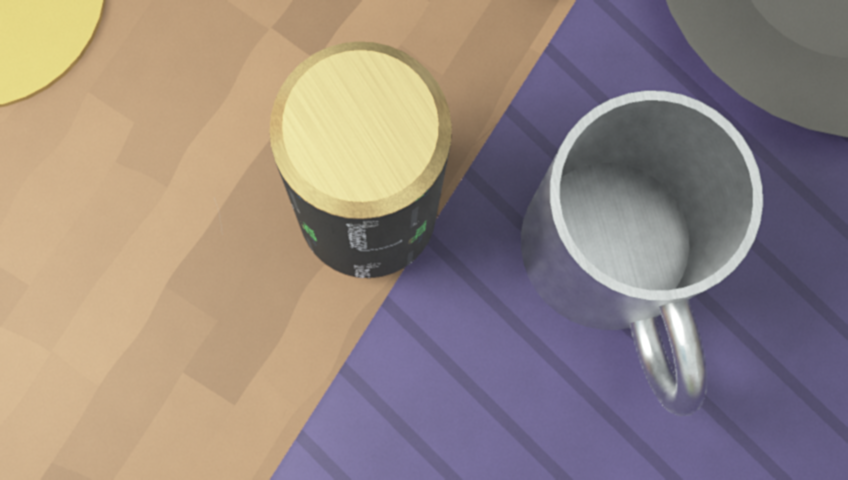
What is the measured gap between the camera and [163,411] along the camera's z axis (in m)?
0.497

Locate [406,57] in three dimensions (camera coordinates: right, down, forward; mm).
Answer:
(-5, -54, 386)

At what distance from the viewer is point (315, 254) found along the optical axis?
50.0 centimetres

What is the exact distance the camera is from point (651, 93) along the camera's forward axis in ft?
1.395

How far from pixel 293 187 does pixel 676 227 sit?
18.9cm

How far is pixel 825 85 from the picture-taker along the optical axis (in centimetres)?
51.4

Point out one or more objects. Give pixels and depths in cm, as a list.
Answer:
- can (362, 155): 37.8 cm

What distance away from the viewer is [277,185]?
1.682 ft

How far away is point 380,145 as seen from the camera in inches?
14.91

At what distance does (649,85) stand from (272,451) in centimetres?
20.6

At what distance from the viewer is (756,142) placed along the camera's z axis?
0.521 meters

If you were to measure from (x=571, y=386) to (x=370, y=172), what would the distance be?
16.3 cm

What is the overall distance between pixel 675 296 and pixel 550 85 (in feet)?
0.451

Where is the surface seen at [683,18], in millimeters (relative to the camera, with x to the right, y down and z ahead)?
(101, -86, 511)

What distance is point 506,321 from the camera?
19.95 inches
